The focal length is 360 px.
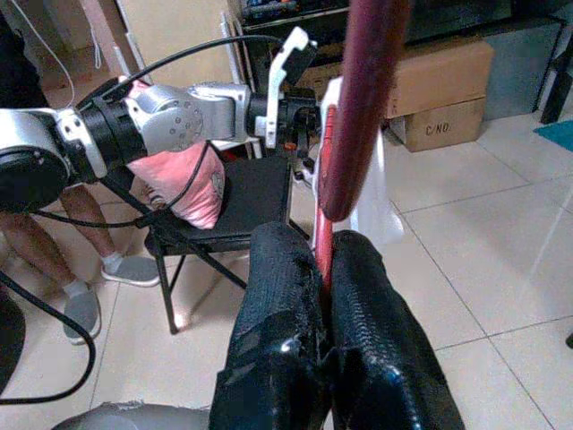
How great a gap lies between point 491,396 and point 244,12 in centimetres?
143.6

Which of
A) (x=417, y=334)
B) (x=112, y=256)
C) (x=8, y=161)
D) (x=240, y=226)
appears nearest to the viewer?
(x=417, y=334)

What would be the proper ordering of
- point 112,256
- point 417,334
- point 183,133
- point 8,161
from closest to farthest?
1. point 417,334
2. point 8,161
3. point 183,133
4. point 112,256

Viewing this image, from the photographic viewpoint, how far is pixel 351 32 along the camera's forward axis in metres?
0.06

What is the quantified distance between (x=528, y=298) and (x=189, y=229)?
3.102 ft

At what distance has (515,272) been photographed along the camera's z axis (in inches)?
41.11

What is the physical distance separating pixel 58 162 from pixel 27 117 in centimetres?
4.3

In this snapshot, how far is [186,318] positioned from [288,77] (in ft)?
3.27

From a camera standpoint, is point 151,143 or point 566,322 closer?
point 151,143

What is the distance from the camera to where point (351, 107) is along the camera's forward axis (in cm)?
6.3

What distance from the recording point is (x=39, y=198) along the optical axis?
300mm

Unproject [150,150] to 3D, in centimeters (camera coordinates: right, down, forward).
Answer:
(-13.6, -6.2, 35.3)

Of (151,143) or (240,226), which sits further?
(240,226)

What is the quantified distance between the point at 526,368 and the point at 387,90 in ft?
3.56

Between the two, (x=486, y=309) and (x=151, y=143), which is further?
(x=486, y=309)

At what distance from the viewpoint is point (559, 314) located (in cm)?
95.3

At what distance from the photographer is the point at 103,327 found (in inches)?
46.27

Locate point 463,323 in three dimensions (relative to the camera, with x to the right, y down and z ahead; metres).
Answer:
(0.477, 0.304, 0.974)

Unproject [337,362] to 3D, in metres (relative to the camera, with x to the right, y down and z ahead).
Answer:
(0.008, 0.026, 0.061)

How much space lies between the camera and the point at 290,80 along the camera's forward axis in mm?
352

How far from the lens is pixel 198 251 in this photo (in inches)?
35.67

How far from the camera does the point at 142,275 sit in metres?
1.30

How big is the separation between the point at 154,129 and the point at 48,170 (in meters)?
0.10
